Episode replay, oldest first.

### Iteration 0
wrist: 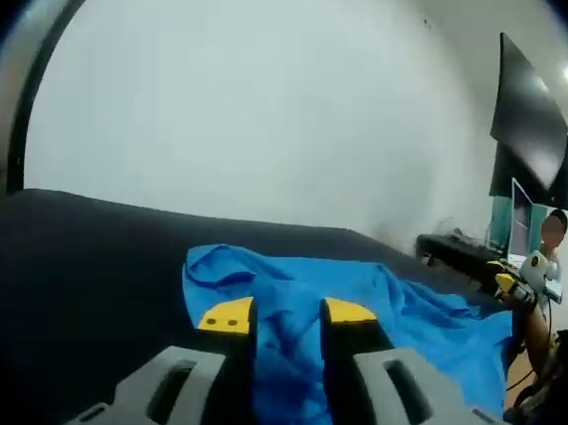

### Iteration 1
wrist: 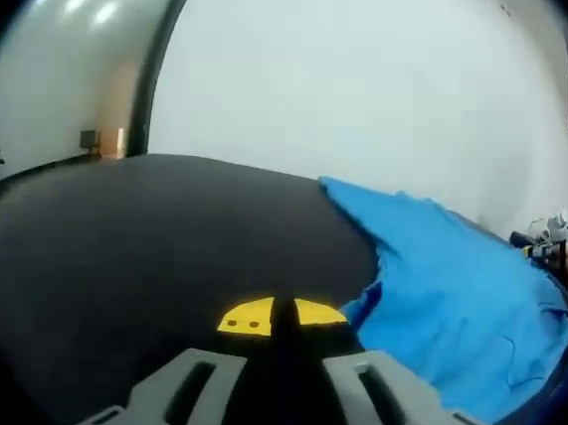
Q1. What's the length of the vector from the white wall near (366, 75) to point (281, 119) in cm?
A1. 30.7 cm

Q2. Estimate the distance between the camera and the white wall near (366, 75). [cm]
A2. 51.5 cm

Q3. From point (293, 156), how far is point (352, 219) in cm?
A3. 35.7 cm

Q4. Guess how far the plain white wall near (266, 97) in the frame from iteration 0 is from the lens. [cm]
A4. 52.1 cm

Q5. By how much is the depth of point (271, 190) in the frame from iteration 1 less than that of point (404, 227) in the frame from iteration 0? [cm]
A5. 62.2 cm

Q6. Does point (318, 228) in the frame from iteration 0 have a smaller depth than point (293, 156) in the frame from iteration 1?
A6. Nope

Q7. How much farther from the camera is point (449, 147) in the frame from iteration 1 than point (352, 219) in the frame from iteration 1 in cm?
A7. 26.5 cm

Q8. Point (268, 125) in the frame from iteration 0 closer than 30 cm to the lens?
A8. Nope

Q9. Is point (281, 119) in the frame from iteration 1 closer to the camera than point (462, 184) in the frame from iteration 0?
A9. Yep

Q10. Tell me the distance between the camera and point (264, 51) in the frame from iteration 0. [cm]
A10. 47.3 cm

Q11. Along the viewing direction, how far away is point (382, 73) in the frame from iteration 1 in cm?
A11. 50.8 cm

